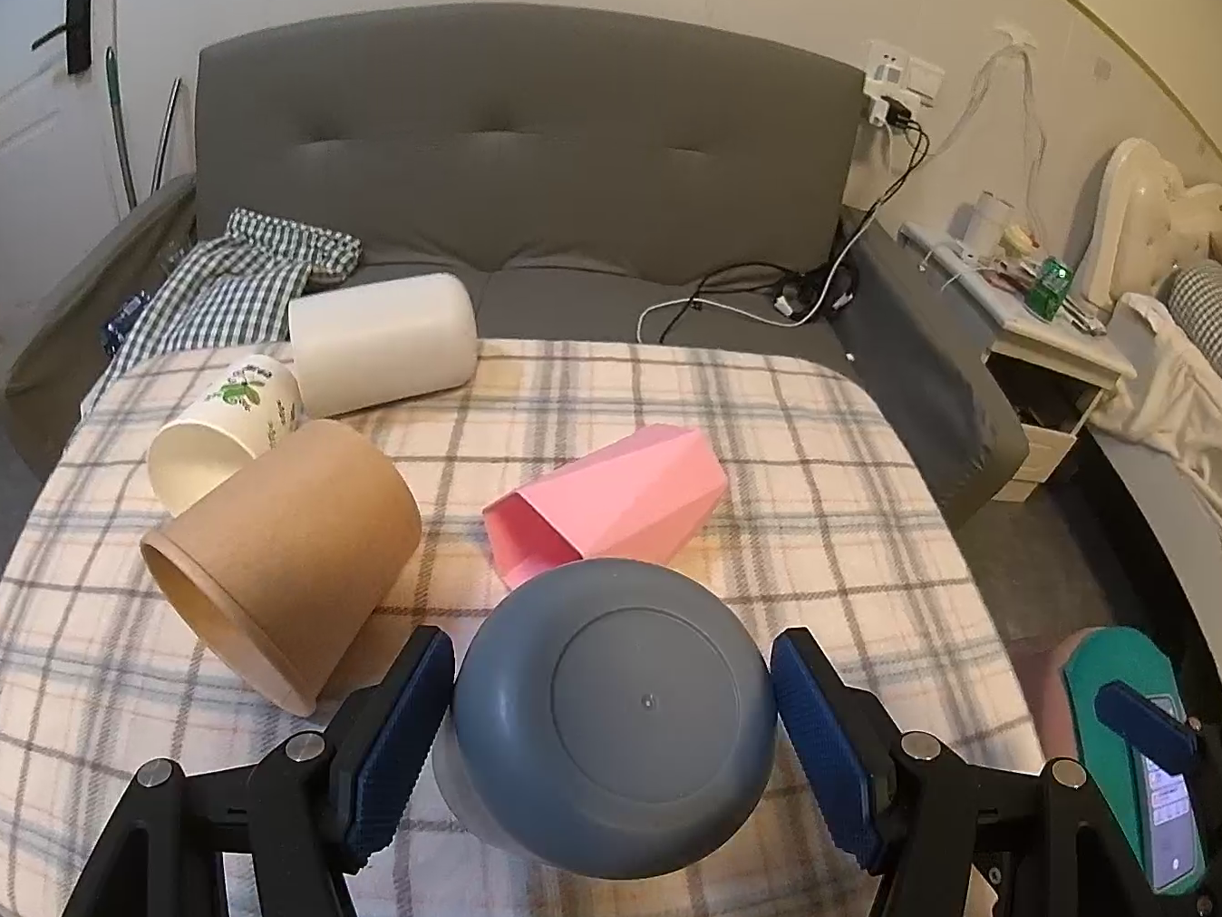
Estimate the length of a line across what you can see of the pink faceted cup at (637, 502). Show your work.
Physical span ≈ 10.9 cm
Endpoints: (495, 570), (720, 464)
Apparent span = √((720 − 495)² + (570 − 464)²) = 249 px
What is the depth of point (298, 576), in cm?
15.5
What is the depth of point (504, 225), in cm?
80.3
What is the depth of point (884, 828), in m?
0.061
